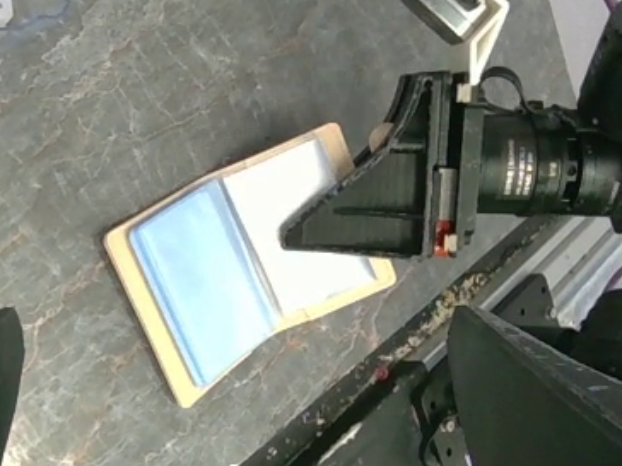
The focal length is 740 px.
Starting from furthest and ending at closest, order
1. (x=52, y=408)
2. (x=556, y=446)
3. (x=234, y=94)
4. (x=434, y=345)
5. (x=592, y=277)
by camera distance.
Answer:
1. (x=592, y=277)
2. (x=434, y=345)
3. (x=234, y=94)
4. (x=52, y=408)
5. (x=556, y=446)

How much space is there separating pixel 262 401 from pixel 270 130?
0.164 metres

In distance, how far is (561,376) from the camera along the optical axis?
108 mm

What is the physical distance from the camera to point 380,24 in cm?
53.9

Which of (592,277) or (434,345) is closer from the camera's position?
(434,345)

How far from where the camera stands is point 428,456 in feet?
1.751

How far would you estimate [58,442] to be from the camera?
34.5 cm

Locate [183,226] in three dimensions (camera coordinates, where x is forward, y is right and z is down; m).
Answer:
(0.394, -0.069, -0.004)

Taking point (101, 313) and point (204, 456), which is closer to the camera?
point (101, 313)

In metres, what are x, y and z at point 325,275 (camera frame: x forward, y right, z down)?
(0.449, 0.008, 0.026)

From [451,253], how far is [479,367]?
0.277m

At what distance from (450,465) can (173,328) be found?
26.2 centimetres

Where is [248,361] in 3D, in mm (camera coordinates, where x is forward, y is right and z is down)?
(432, -37, 75)

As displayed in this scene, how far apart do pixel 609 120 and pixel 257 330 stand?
0.216 metres

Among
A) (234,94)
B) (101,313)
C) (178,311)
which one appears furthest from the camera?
(234,94)

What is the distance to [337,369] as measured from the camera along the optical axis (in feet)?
1.586

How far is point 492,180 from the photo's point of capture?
0.402m

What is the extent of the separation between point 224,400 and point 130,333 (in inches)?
2.89

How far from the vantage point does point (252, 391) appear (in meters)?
0.432

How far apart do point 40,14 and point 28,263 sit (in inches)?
4.78

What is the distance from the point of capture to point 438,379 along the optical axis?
0.545 metres

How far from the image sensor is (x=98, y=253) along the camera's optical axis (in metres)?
0.367
